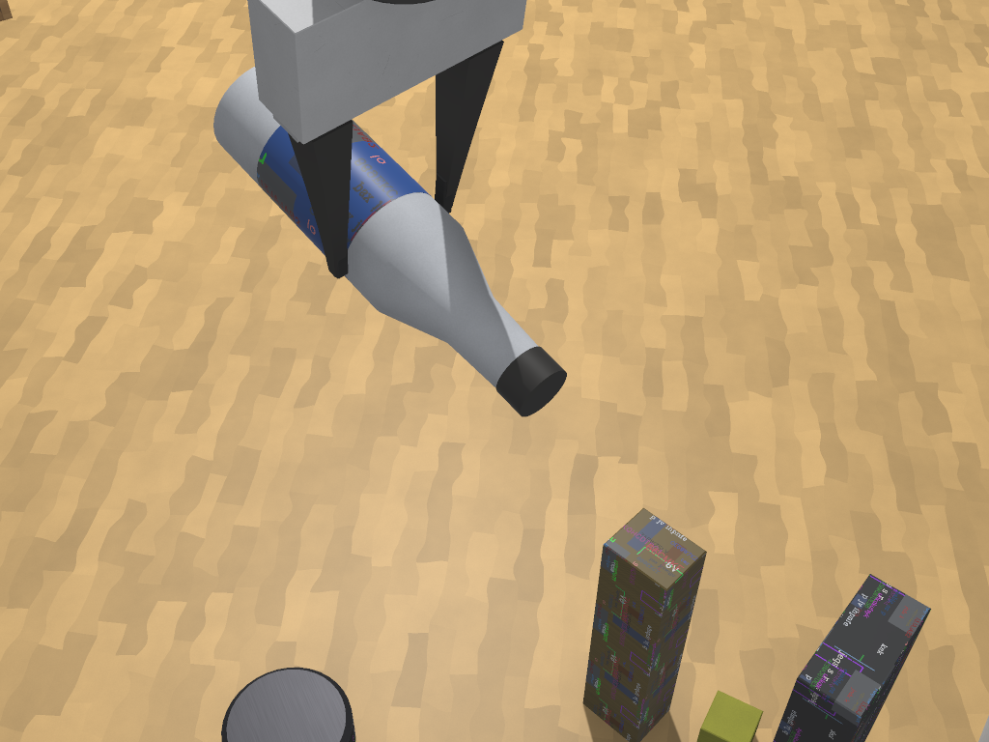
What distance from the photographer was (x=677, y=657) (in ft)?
2.353

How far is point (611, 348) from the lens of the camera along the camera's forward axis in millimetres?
1035

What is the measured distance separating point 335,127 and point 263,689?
1.438ft

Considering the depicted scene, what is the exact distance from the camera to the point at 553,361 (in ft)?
1.724

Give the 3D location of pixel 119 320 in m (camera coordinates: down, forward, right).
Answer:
(-0.048, 1.056, -0.355)

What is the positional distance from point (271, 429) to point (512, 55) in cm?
68.2

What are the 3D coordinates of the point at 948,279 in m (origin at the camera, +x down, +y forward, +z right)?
(-0.091, 1.111, 0.452)

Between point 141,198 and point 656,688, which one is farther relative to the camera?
point 141,198

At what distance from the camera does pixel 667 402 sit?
986 millimetres

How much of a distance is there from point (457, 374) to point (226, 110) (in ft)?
1.509

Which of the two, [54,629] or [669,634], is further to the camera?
[54,629]

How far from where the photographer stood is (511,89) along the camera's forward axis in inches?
53.67

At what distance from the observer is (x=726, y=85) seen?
1374 mm

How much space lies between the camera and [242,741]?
71.7 cm

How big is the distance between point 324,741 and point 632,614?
0.218m

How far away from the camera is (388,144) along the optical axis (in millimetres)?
1274

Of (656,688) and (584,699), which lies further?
(584,699)

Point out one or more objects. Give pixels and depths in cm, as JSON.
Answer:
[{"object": "bottle", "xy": [396, 249], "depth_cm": 53.3}]
